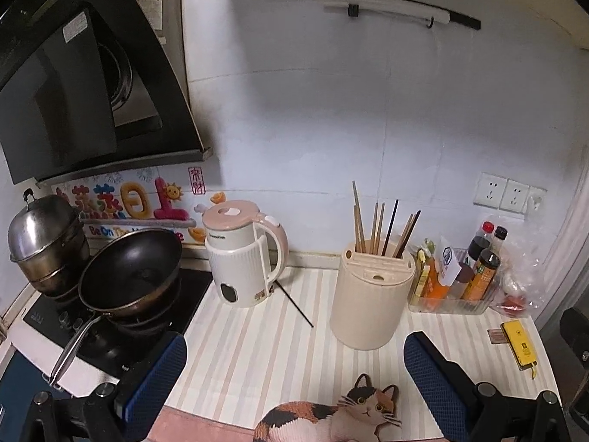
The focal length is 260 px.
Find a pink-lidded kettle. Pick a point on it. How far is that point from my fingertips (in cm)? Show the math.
Where the fingertips would meet: at (292, 323), depth: about 13.1 cm
Pink-lidded kettle: at (235, 226), depth: about 48.7 cm
Ahead = object depth - fingertip depth = 48.7 - 13.1 = 35.6 cm
Right of the fingertips: about -10.9 cm
Down from the fingertips: about -8.8 cm
Total distance = sqrt(ahead^2 + right^2 + down^2) = sqrt(35.6^2 + (-10.9)^2 + (-8.8)^2) = 38.3 cm
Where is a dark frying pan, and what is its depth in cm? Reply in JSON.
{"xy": [127, 277], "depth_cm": 60.1}
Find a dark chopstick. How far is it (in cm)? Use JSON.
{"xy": [292, 300], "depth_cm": 61.8}
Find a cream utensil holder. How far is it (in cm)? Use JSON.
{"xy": [371, 289], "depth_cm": 40.2}
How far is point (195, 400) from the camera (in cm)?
41.7
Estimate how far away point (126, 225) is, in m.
0.74
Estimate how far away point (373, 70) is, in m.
0.39
